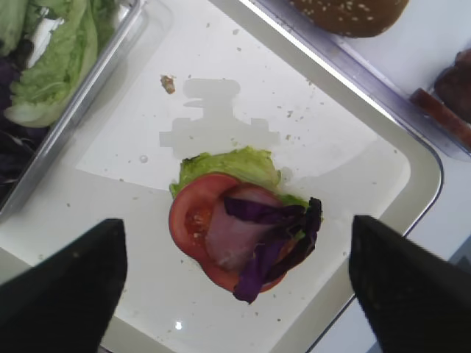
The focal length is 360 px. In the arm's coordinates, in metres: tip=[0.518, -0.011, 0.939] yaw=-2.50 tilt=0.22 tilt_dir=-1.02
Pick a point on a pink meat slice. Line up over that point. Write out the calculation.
Pink meat slice: at (232, 238)
Where the gripper would land: (232, 174)
Gap right in the picture ≈ 0.000 m
Gap up in the picture ≈ -0.040 m
Picture right, in the arm's axes = (cos(yaw), sin(yaw)) = (cos(-2.50), sin(-2.50)) = (-0.801, -0.598)
Picture up, in the arm's axes = (-sin(yaw), cos(yaw)) = (0.598, -0.801)
Move = gap right × picture right + gap up × picture up = 0.000 × (-0.801, -0.598) + (-0.040) × (0.598, -0.801) = (-0.024, 0.032) m
New position = tip + move = (0.518, -0.011) + (-0.024, 0.032) = (0.494, 0.021) m
Length of the move = √((-0.024)² + 0.032²) = 0.040 m
Lined up to begin with (within 0.02 m)? 0.040 ≥ 0.02, so no
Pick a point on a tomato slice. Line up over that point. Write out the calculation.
Tomato slice: at (193, 205)
Where the gripper would land: (232, 174)
Gap right in the picture ≈ -0.025 m
Gap up in the picture ≈ -0.020 m
Picture right, in the arm's axes = (cos(yaw), sin(yaw)) = (cos(-2.50), sin(-2.50)) = (-0.801, -0.598)
Picture up, in the arm's axes = (-sin(yaw), cos(yaw)) = (0.598, -0.801)
Move = gap right × picture right + gap up × picture up = -0.025 × (-0.801, -0.598) + (-0.020) × (0.598, -0.801) = (0.008, 0.031) m
New position = tip + move = (0.518, -0.011) + (0.008, 0.031) = (0.526, 0.020) m
Length of the move = √(0.008² + 0.031²) = 0.032 m
Lined up to begin with (within 0.02 m)? 0.032 ≥ 0.02, so no
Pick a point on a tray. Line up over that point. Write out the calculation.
Tray: at (341, 154)
Where the gripper would land: (232, 174)
Gap right in the picture ≈ 0.081 m
Gap up in the picture ≈ 0.010 m
Picture right, in the arm's axes = (cos(yaw), sin(yaw)) = (cos(-2.50), sin(-2.50)) = (-0.801, -0.598)
Picture up, in the arm's axes = (-sin(yaw), cos(yaw)) = (0.598, -0.801)
Move = gap right × picture right + gap up × picture up = 0.081 × (-0.801, -0.598) + 0.010 × (0.598, -0.801) = (-0.059, -0.056) m
New position = tip + move = (0.518, -0.011) + (-0.059, -0.056) = (0.459, -0.067) m
Length of the move = √((-0.059)² + (-0.056)²) = 0.081 m
Lined up to begin with (within 0.02 m)? 0.081 ≥ 0.02, so no
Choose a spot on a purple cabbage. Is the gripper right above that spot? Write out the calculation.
Purple cabbage: at (262, 270)
Where the gripper would land: (232, 174)
Gap right in the picture ≈ 0.018 m
Gap up in the picture ≈ -0.057 m
Picture right, in the arm's axes = (cos(yaw), sin(yaw)) = (cos(-2.50), sin(-2.50)) = (-0.801, -0.598)
Picture up, in the arm's axes = (-sin(yaw), cos(yaw)) = (0.598, -0.801)
Move = gap right × picture right + gap up × picture up = 0.018 × (-0.801, -0.598) + (-0.057) × (0.598, -0.801) = (-0.049, 0.035) m
New position = tip + move = (0.518, -0.011) + (-0.049, 0.035) = (0.469, 0.024) m
Length of the move = √((-0.049)² + 0.035²) = 0.060 m
Lined up (within 0.02 m)? 0.060 ≥ 0.02, so no
